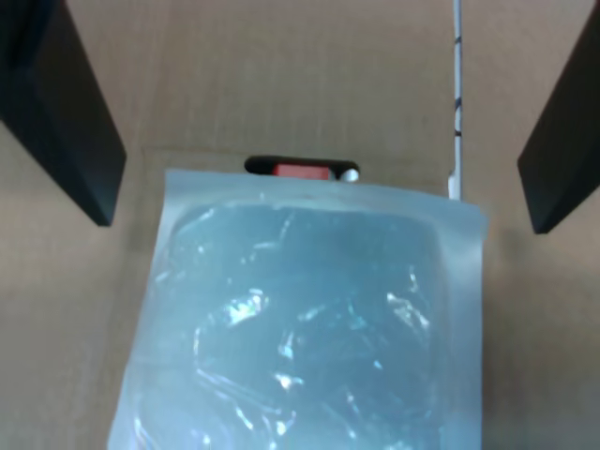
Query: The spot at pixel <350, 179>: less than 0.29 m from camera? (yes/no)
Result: Yes
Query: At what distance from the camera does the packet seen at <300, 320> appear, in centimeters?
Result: 10.2 cm
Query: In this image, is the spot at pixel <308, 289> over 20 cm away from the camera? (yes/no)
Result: No
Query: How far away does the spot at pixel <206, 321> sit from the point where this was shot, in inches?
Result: 4.0 in
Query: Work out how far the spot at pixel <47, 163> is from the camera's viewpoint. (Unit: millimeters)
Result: 96 mm
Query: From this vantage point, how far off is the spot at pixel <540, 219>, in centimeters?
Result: 11.1 cm
